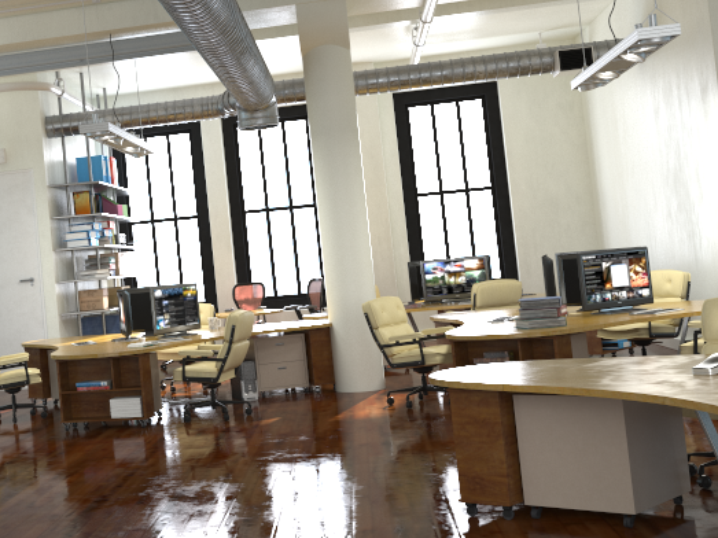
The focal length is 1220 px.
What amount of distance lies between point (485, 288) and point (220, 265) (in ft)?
21.4

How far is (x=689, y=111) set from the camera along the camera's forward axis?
556 inches

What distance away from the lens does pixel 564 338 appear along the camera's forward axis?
1021 cm

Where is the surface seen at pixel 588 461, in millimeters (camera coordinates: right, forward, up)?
(1098, 6627, -957)

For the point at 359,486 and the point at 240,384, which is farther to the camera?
the point at 240,384

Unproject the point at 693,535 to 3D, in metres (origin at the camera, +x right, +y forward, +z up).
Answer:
(1.50, 6.34, -1.24)

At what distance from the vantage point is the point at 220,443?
1010 centimetres

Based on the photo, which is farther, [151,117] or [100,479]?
[151,117]

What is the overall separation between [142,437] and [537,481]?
16.0 feet

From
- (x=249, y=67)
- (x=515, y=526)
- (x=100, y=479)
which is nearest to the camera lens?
(x=515, y=526)

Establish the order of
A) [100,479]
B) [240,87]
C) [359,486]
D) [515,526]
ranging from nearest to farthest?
[515,526], [359,486], [100,479], [240,87]

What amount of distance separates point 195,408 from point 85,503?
3.92 metres

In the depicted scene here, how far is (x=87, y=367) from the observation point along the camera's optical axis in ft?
38.4

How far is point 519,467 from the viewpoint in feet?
22.6

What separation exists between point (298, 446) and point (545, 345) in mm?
2147

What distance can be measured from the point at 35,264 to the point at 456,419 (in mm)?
10586

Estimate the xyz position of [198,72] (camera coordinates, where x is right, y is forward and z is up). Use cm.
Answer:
(-239, 1851, 300)

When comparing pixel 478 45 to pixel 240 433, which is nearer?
pixel 240 433

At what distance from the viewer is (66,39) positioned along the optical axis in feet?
43.2

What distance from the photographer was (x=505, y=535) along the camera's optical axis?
6.46 meters

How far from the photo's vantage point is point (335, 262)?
43.8 ft

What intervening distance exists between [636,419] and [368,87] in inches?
385

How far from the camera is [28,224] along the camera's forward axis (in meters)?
16.3
